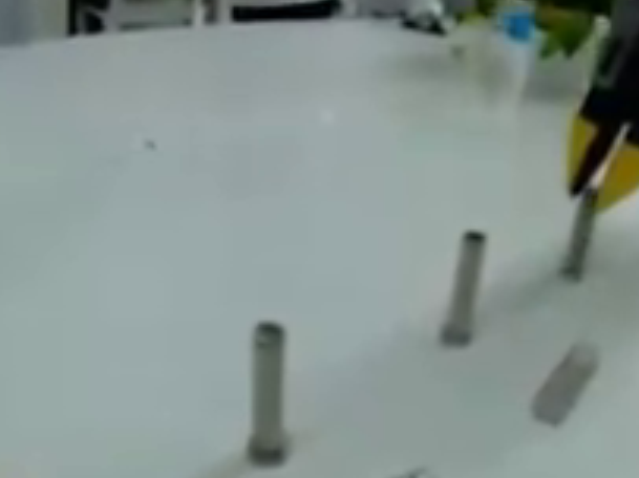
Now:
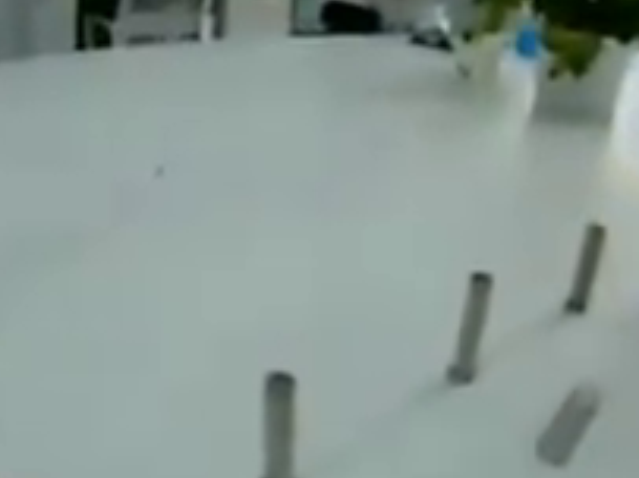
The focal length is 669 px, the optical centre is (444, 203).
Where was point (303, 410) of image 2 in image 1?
[293, 366]
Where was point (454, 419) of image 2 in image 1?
[448, 378]
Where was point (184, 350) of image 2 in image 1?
[173, 314]
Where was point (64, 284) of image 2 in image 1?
[54, 252]
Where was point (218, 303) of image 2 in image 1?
[209, 269]
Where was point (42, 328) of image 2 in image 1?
[30, 294]
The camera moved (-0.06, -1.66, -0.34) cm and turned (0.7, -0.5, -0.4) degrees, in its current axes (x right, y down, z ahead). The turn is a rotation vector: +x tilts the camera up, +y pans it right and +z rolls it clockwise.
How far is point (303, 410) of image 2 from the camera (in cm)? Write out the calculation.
Same point in image 1: (293, 366)
Lens distortion: too large to triangulate
Depth by eye ≈ 29.7 cm
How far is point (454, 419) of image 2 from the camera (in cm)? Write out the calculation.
Same point in image 1: (448, 378)
Lens distortion: too large to triangulate
Depth by eye ≈ 30.7 cm
